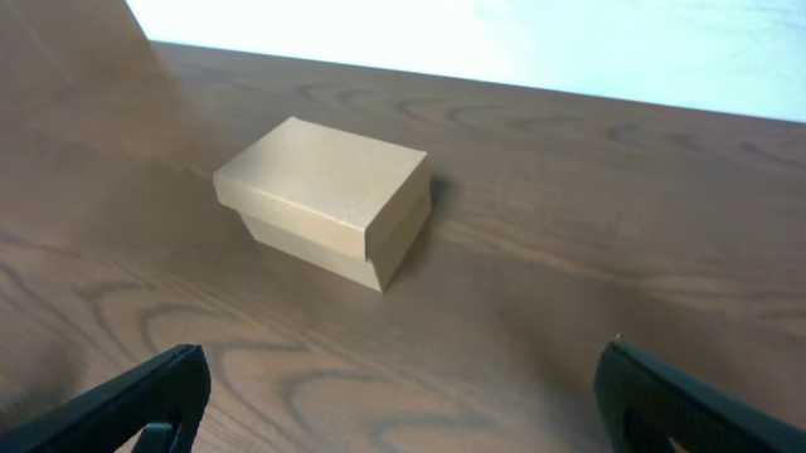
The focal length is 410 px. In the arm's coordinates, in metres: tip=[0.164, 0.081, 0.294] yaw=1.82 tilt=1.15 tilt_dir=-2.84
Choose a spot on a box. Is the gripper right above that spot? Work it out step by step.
Box: at (325, 199)
Going straight down, the gripper lands: below the image
Gap right in the image ≈ -0.097 m
Gap up in the image ≈ 0.247 m
Image right, in the arm's axes = (cos(yaw), sin(yaw)) = (cos(1.82), sin(1.82)) = (-0.247, 0.969)
Image up, in the arm's axes = (-sin(yaw), cos(yaw)) = (-0.969, -0.247)
Move = gap right × image right + gap up × image up = -0.097 × (-0.247, 0.969) + 0.247 × (-0.969, -0.247) = (-0.215, -0.155) m
Target = tip + move = (0.164, 0.081) + (-0.215, -0.155) = (-0.051, -0.074) m
Distance to move = √((-0.215)² + (-0.155)²) = 0.265 m
Lined up (within 0.02 m)? 0.265 ≥ 0.02, so no
